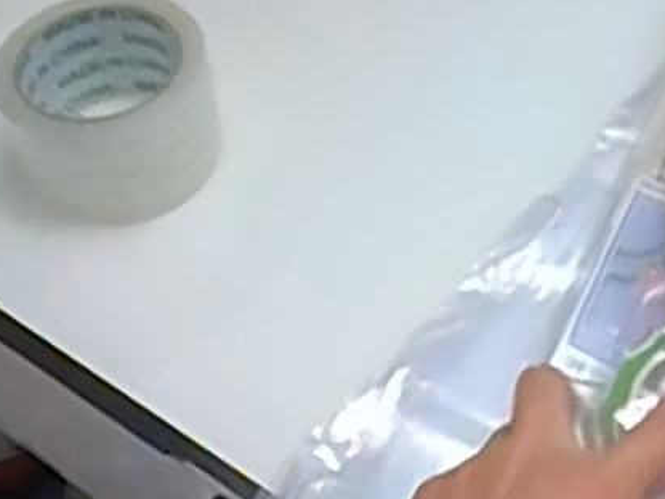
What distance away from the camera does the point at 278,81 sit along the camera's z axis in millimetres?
894

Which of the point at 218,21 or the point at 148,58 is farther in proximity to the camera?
the point at 218,21

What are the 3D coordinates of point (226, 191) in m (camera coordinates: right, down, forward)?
(-0.076, -0.042, 0.902)

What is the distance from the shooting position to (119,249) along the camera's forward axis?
2.883 ft

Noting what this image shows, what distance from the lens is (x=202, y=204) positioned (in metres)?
0.899

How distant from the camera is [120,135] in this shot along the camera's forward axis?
1.942 ft

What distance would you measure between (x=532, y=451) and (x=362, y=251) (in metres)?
0.573

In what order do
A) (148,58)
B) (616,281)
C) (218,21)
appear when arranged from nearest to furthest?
(616,281), (148,58), (218,21)

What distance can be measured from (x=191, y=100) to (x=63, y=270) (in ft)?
0.999

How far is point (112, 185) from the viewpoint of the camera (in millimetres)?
598

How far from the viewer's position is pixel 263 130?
2.933ft

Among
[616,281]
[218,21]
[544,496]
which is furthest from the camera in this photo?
[218,21]

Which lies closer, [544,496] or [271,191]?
[544,496]

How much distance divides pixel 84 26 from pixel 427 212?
400mm

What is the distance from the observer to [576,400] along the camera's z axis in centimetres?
43.1

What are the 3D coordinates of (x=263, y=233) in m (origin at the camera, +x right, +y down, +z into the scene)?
(-0.051, -0.012, 0.922)

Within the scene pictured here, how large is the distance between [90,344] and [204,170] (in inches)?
12.57

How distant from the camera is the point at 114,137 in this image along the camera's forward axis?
1.942 ft

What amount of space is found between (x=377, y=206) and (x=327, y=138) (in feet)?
0.216

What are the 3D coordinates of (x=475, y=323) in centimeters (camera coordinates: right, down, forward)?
(6.1, 3.1, 54.3)

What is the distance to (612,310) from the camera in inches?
19.01

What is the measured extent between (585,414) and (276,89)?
0.506m
